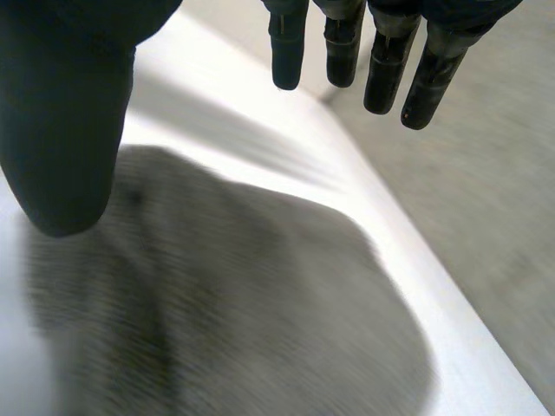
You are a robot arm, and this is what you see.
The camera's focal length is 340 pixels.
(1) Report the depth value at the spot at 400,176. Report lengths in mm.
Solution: 751 mm.
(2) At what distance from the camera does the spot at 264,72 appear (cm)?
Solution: 73.5 cm.
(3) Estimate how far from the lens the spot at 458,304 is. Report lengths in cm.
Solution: 57.6 cm.
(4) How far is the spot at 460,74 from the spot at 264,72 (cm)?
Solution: 40.9 cm.
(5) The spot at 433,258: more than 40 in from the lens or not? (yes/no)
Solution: No.
